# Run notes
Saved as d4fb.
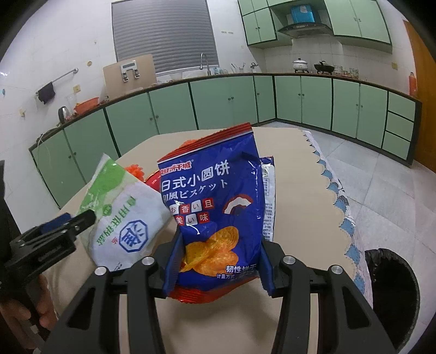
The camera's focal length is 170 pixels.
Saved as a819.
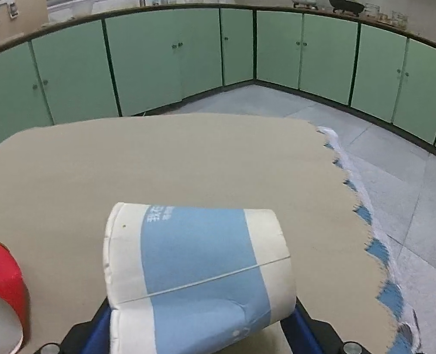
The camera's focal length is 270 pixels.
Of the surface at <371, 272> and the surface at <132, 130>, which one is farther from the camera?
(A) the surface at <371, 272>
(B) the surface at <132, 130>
B
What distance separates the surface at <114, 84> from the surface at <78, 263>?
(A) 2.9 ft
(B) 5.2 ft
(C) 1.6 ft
B
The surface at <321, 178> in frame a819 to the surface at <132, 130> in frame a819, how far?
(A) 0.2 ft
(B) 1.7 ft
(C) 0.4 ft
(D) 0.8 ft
D
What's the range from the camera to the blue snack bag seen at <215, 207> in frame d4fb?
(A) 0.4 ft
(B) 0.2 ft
A
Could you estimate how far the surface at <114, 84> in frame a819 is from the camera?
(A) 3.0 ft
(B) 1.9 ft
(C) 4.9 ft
C
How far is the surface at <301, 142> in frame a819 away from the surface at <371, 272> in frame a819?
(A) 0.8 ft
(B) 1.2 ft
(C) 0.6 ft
C
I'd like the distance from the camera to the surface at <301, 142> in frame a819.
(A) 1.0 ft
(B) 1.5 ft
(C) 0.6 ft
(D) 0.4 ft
A
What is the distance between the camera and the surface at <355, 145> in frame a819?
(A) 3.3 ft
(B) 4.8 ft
B
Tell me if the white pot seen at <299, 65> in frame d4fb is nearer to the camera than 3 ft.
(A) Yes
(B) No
B
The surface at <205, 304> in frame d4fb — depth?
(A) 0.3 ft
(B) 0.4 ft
B
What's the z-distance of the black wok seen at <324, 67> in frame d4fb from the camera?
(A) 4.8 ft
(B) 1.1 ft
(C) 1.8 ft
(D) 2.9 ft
A
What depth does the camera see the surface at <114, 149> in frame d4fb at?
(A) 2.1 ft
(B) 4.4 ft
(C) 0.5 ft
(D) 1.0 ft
B
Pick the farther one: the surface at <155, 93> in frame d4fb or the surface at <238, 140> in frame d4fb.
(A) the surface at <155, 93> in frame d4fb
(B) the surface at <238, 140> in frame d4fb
A
